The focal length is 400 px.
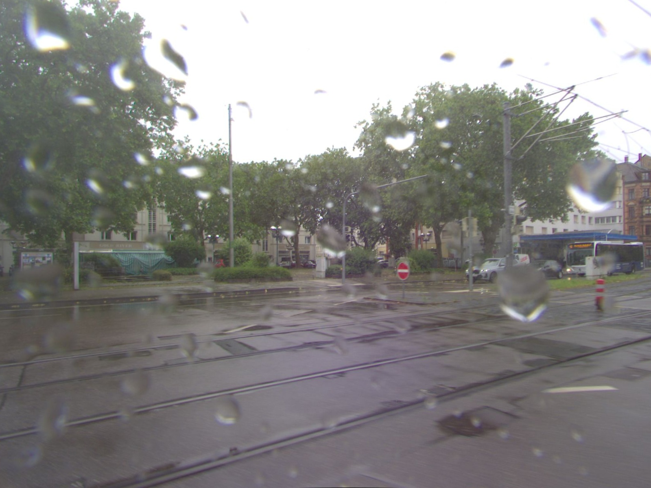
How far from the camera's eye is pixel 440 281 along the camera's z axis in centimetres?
2952

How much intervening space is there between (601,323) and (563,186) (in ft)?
119

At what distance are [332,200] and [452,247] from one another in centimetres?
2739

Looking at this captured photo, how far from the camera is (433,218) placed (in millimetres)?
38980

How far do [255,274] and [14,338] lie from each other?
19.0 metres

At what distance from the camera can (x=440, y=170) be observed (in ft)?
131

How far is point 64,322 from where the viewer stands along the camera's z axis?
10238 mm

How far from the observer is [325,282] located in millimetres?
27696

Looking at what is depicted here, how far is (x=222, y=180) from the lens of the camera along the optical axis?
171 feet

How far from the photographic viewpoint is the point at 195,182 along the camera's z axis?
53000 millimetres

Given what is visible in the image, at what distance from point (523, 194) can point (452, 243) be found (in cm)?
2791

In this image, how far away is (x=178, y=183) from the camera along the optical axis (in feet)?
171

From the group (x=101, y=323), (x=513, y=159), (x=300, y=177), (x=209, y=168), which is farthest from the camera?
(x=300, y=177)

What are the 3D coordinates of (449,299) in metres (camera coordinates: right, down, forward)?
(4.32, 1.86, 13.67)

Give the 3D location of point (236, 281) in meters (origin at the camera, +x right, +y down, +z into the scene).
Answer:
(-5.69, 2.31, 26.00)

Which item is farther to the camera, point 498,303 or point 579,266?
point 579,266

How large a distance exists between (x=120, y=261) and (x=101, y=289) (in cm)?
2131

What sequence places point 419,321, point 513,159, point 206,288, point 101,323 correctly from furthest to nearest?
point 206,288 > point 513,159 > point 101,323 > point 419,321

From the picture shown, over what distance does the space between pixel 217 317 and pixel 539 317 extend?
319 inches

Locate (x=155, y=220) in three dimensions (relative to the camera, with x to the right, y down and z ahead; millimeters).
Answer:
(-30654, -4084, 74030)

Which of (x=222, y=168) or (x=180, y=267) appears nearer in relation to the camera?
(x=180, y=267)

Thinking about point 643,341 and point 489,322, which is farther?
point 489,322

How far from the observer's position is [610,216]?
76.3m
